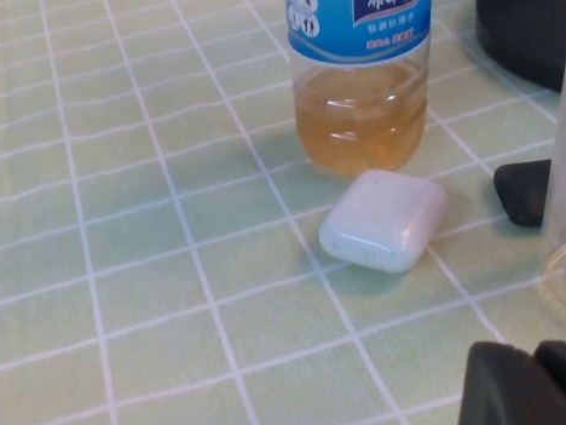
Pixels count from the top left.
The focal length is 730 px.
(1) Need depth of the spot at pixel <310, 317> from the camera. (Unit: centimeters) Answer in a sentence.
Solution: The estimated depth of the spot at pixel <310, 317> from the camera is 29.5cm.
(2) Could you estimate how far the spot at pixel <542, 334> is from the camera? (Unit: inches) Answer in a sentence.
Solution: The spot at pixel <542, 334> lies at roughly 10.9in from the camera.
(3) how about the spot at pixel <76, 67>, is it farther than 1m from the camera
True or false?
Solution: false
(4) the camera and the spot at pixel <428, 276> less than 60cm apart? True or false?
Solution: true
